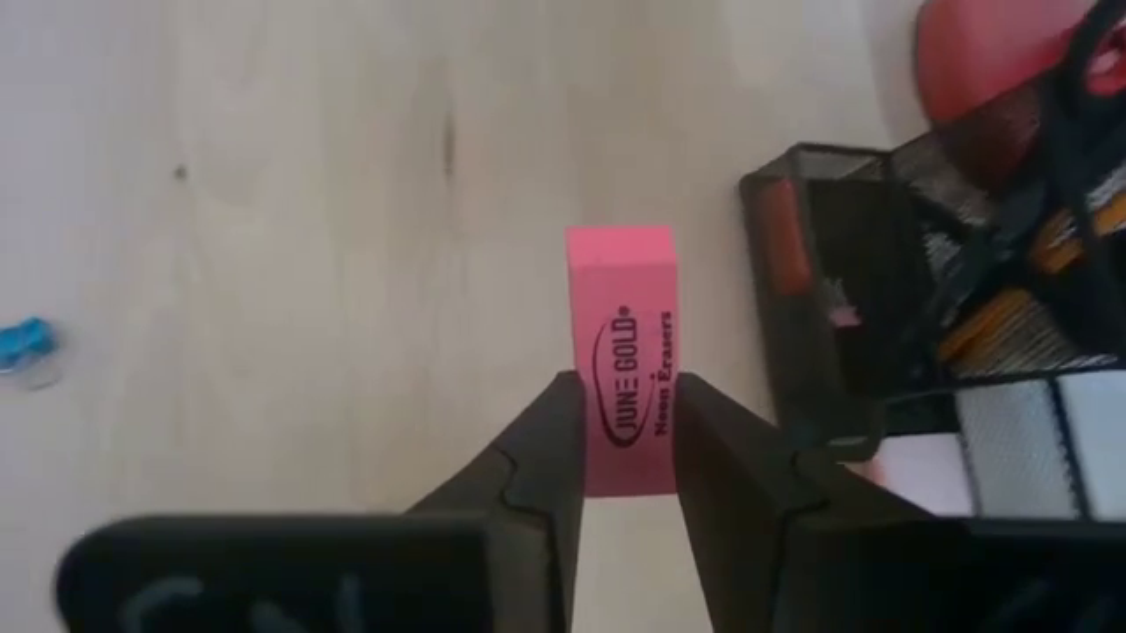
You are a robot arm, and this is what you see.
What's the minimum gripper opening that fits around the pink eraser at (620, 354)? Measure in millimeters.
It measures about 18 millimeters.
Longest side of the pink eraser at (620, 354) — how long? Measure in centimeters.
Roughly 5.0 centimeters at its longest.
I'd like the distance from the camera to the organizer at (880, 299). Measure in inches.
10.0 inches from the camera.
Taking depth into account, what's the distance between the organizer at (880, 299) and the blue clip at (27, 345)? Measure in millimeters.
Roughly 306 millimeters in a straight line.
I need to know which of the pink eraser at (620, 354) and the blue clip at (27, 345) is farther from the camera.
The blue clip is more distant.
